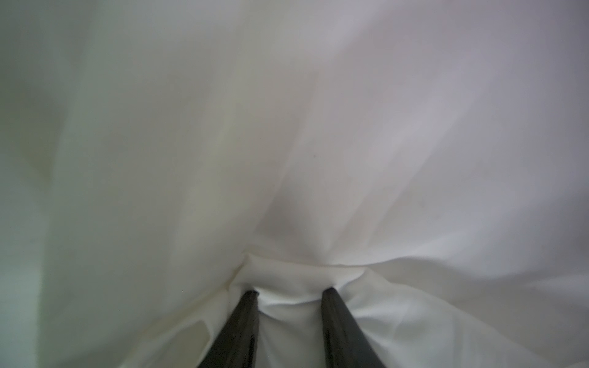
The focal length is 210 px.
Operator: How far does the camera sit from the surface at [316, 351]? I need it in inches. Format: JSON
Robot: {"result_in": 3.9}
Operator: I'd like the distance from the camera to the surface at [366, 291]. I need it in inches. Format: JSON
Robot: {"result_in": 3.8}
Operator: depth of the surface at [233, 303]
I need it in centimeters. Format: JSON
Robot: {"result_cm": 8.9}
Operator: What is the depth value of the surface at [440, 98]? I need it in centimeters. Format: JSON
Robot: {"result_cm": 7.3}
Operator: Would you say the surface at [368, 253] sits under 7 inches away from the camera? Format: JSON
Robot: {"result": true}
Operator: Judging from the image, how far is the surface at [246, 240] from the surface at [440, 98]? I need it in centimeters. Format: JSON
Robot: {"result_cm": 8.9}
